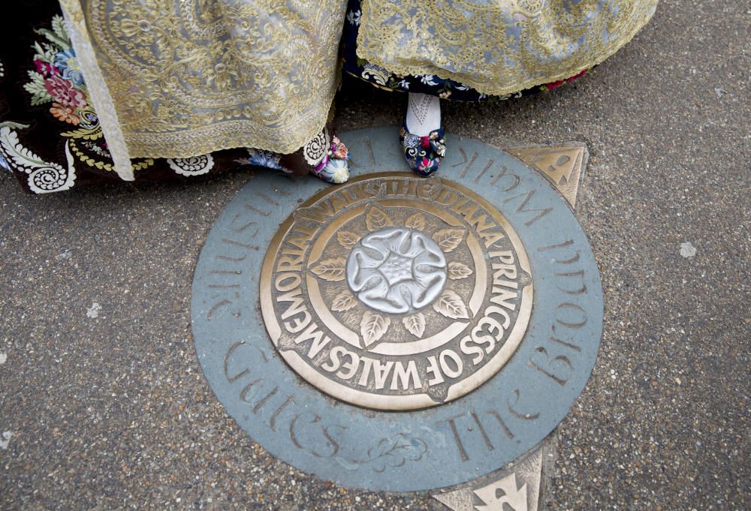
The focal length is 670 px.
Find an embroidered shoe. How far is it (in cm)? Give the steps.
Position in the image: (320, 158)
Edges: (266, 165), (348, 157)
Span in pixels = √((348 - 266)² + (165 - 157)²) = 82 px
True span ≈ 16.0 cm
Distance = focal length · true span / span in pixels = 670 · 16.0 / 82 = 130.7 cm
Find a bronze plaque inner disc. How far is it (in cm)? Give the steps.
Position in the image: (396, 292)
Edges: (260, 292), (531, 292)
Span in pixels = 531 - 260 = 271 px
True span ≈ 48.9 cm
Distance = focal length · true span / span in pixels = 670 · 48.9 / 271 = 120.9 cm
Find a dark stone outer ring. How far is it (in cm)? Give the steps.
Position in the image: (420, 431)
Edges: (197, 353), (600, 320)
Span in pixels = √((600 - 197)² + (353 - 320)²) = 404 px
True span ≈ 70.0 cm
Distance = focal length · true span / span in pixels = 670 · 70.0 / 404 = 116.1 cm
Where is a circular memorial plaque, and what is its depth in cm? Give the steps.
Position in the image: (399, 314)
Edges: (194, 329), (600, 302)
Span in pixels = √((600 - 194)² + (329 - 302)²) = 407 px
True span ≈ 72.4 cm
Distance = focal length · true span / span in pixels = 670 · 72.4 / 407 = 119.2 cm
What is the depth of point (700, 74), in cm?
152.4
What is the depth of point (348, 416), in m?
1.130
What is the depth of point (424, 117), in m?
1.348
